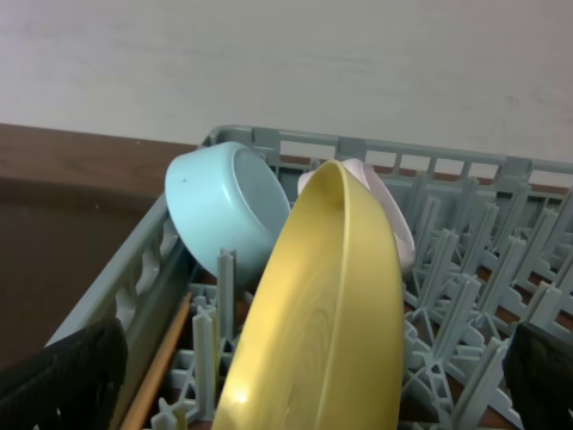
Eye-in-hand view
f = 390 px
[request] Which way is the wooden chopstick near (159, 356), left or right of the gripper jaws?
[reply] Left.
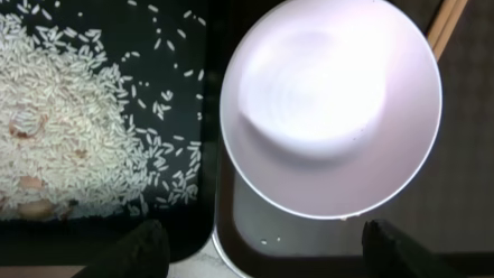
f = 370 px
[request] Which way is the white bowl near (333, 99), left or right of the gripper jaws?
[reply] Right.
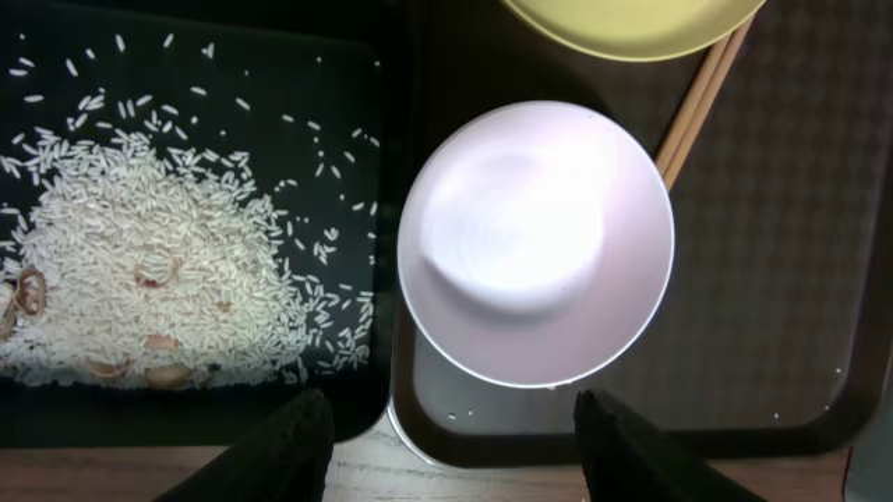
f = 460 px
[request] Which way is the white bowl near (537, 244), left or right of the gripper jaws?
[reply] Right.
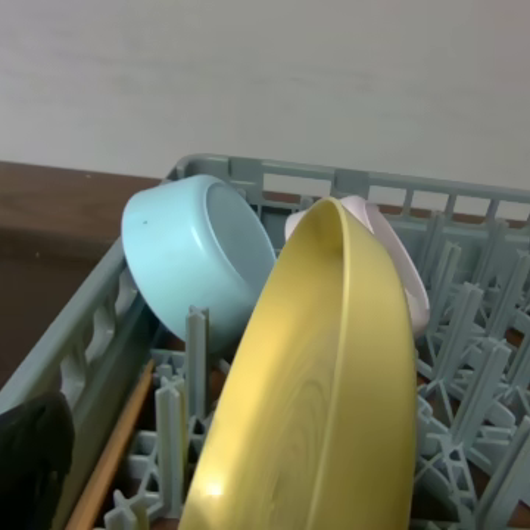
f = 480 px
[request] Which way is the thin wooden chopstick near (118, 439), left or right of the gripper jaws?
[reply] Left.
